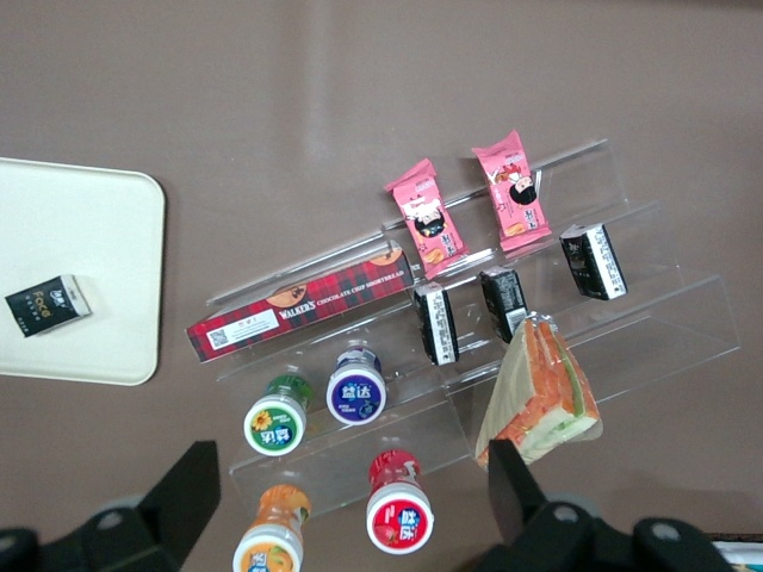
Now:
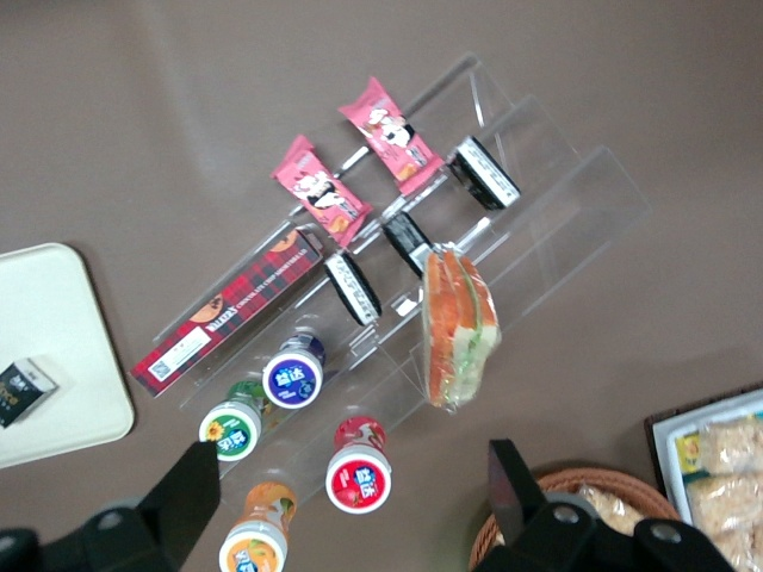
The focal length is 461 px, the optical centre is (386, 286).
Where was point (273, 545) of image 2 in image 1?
[293, 556]
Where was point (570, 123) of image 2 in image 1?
[669, 234]
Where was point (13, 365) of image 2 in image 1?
[59, 278]
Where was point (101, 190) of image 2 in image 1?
[209, 139]
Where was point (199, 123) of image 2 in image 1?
[328, 110]
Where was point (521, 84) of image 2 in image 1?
[638, 183]
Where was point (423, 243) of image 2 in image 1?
[522, 307]
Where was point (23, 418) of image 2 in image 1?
[45, 333]
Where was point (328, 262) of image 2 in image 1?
[425, 293]
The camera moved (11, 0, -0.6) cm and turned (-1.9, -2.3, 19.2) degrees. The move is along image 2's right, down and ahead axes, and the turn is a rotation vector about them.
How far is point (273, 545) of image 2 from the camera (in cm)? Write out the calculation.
In image 1: (293, 556)
Lens distortion: small
With the camera's turn undone = (293, 556) rotated by (1.9, 2.3, -19.2) degrees = (402, 547)
Parallax in x = 402 - 273 = 129 px
Pixels from centre = 402 - 386 = 16 px
Depth = (focal length · move right - pixels from centre · move ahead) / parallax = (461 · 11 - 16 · (-0.6)) / 129 = (5071 - (-9.6)) / 129 = 5080.6 / 129 = 39.4 cm
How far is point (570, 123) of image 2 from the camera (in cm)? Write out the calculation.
In image 1: (669, 234)
Lens distortion: small
With the camera's turn undone = (669, 234) rotated by (1.9, 2.3, -19.2) degrees = (660, 121)
Parallax in x = 660 - 570 = 90 px
Pixels from centre = 660 - 386 = 274 px
Depth = (focal length · move right - pixels from centre · move ahead) / parallax = (461 · 11 - 274 · (-0.6)) / 90 = (5071 - (-164.4)) / 90 = 5235.4 / 90 = 58.2 cm
